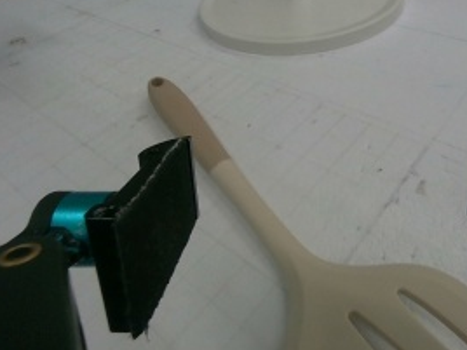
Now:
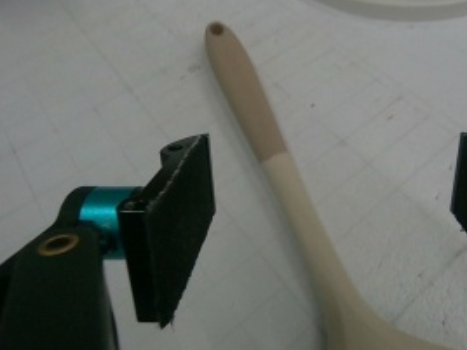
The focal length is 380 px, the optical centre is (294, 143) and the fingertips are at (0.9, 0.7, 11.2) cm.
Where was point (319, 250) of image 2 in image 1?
[270, 227]
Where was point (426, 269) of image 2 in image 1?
[362, 222]
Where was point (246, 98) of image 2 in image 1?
[190, 128]
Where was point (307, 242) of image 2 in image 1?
[260, 224]
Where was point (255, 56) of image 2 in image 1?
[194, 99]
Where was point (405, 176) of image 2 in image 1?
[333, 160]
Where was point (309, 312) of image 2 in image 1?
[270, 277]
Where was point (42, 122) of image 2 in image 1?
[3, 186]
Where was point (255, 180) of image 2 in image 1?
[206, 188]
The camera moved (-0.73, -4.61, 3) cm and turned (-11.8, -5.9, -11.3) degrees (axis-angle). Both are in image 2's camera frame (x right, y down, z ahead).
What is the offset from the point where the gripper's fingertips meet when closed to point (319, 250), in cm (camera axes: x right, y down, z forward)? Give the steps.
Match in image 1: (270, 227)
Lens distortion: small
Without the rotation = (270, 227) rotated by (11.8, 5.9, 11.3) degrees = (301, 145)
Parallax in y = 145 - 250 = -105 px
Pixels from centre = 145 - 143 = 2 px
Depth = (focal length * move down - pixels from centre * move ahead) / parallax = (380 * (-4.61) - 2 * 3) / (-105) = (-1751.8 - 6) / (-105) = -1757.8 / (-105) = 16.7 cm
Right of the camera = (x - centre x) * depth / focal length = (319 - 294) * 16.7 / 380 = 1.1 cm
Down from the camera = (y - centre y) * depth / focal length = (250 - 143) * 16.7 / 380 = 4.7 cm
Offset = (right, down, depth) - fingertips = (1.1, 4.7, 16.7) - (0.9, 0.7, 11.2) = (0.2, 4.0, 5.5) cm
Is that point where the fingertips would close? no
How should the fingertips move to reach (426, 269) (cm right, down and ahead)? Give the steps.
Match in image 1: (362, 222)
Lens distortion: small
Without the rotation = (362, 222) rotated by (11.8, 5.9, 11.3) degrees = (392, 159)
Parallax in y = 159 - 269 = -110 px
Pixels from centre = 159 - 143 = 16 px
Depth = (focal length * move down - pixels from centre * move ahead) / parallax = (380 * (-4.61) - 16 * 3) / (-110) = (-1751.8 - 48) / (-110) = -1799.8 / (-110) = 16.4 cm
Right of the camera = (x - centre x) * depth / focal length = (426 - 294) * 16.4 / 380 = 5.7 cm
Down from the camera = (y - centre y) * depth / focal length = (269 - 143) * 16.4 / 380 = 5.4 cm
Offset = (right, down, depth) - fingertips = (5.7, 5.4, 16.4) - (0.9, 0.7, 11.2) = (4.8, 4.7, 5.2) cm
Is that point where the fingertips would close? no
